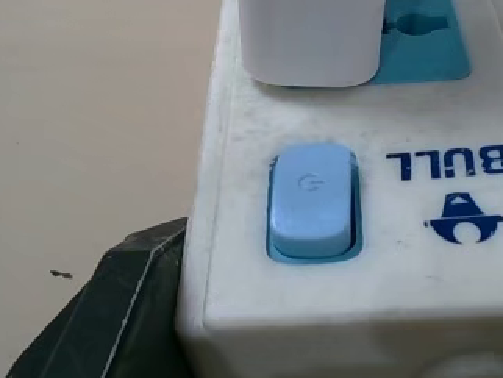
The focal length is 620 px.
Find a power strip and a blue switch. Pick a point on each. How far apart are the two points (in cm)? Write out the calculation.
Power strip: at (470, 280), depth ≈ 7.4 cm
Blue switch: at (310, 222), depth ≈ 7.7 cm
Gap across the image ≈ 2.1 cm
Depth gap = 7.7 - 7.4 = 0.3 cm
Distance = √(gap across the image² + depth gap²) = √(2.1² + 0.3²) = 2.1 cm
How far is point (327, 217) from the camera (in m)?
0.078
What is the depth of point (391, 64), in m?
0.100
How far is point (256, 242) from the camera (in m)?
0.079
